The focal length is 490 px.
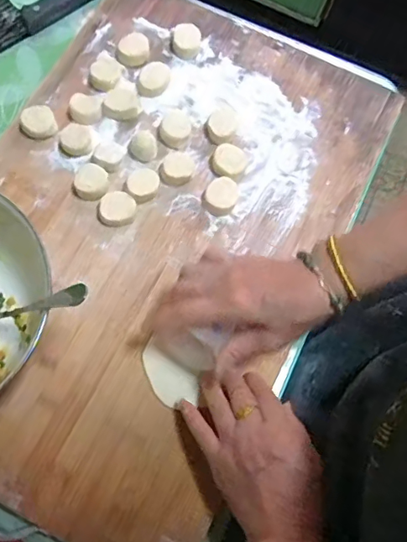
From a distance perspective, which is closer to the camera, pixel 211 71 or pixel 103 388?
pixel 103 388

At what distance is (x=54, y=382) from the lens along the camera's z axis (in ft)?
1.378

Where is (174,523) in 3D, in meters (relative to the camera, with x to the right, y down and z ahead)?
(-0.027, 0.210, 0.395)

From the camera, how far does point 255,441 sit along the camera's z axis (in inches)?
14.27

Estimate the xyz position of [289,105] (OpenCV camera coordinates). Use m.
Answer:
(0.089, -0.178, 0.551)

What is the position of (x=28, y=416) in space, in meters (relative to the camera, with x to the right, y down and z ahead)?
(-0.154, 0.127, 0.406)

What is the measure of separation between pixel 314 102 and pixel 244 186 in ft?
0.446

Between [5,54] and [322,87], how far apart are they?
36.0cm

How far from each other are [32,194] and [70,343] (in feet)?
0.519

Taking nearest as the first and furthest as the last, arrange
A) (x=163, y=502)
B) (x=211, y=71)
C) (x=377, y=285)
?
(x=377, y=285), (x=163, y=502), (x=211, y=71)

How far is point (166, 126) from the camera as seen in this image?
515mm

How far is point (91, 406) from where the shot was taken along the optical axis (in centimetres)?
41.7

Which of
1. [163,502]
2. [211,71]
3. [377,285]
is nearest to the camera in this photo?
[377,285]

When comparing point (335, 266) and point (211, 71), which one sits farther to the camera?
point (211, 71)

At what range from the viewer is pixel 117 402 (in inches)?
16.57

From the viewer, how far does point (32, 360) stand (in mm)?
426

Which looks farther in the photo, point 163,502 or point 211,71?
point 211,71

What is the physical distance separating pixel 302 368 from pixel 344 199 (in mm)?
177

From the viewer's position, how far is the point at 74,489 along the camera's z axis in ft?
1.287

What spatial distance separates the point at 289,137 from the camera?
1.769 ft

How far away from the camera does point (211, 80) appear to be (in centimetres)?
55.2

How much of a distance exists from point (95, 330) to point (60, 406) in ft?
0.241
